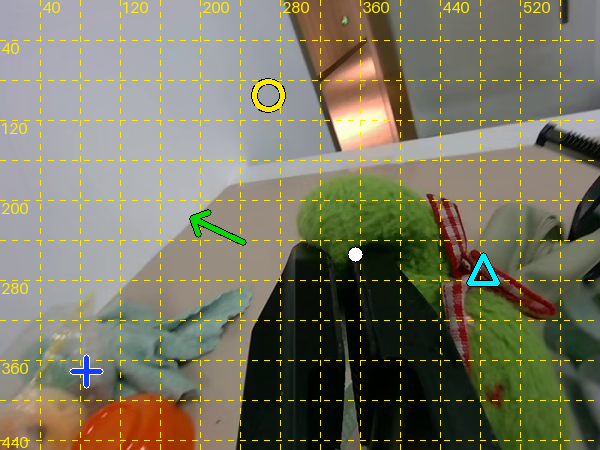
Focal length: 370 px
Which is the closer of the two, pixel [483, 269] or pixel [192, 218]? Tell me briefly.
Should be pixel [483, 269].
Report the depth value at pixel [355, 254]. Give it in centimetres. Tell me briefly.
About 8.3 cm.
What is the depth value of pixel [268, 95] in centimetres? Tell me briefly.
96.9 cm or so.
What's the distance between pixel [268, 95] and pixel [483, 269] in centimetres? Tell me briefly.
~95.6 cm
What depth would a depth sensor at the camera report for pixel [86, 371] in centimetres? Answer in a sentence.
Pixel [86, 371] sits about 34.8 cm away.
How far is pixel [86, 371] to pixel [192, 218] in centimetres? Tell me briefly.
41.9 cm or so.
